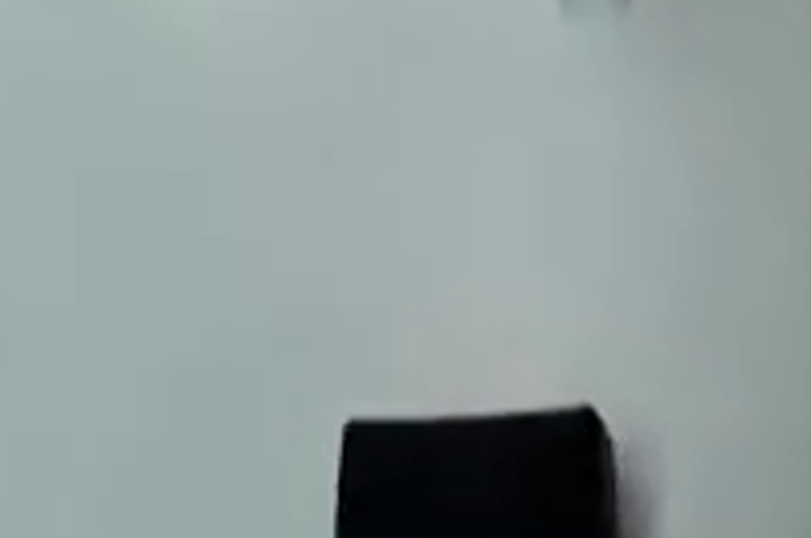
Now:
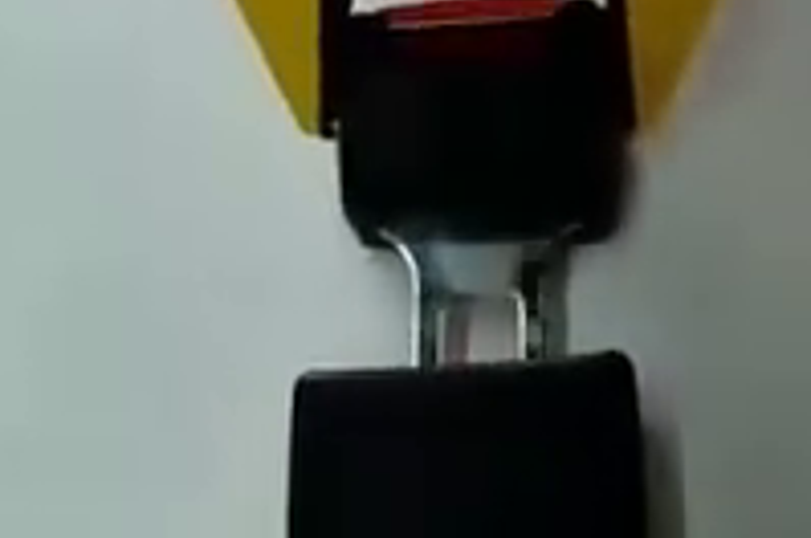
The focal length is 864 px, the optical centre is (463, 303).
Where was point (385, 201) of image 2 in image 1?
moved
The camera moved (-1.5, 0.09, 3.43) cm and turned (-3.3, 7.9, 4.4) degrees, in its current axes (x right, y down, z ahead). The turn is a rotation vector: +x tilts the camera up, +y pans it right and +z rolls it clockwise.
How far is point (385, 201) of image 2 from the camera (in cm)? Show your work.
Same point in image 1: it moved, so can't triangulate
Depth by eye: about 14.8 cm
